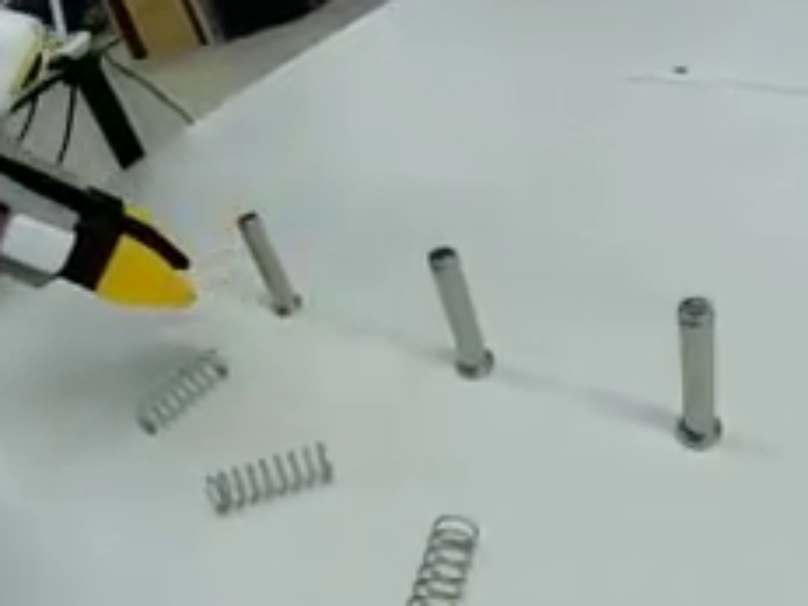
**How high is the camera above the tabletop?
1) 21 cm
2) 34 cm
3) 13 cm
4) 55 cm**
1

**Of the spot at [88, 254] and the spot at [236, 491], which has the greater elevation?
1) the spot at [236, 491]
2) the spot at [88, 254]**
2

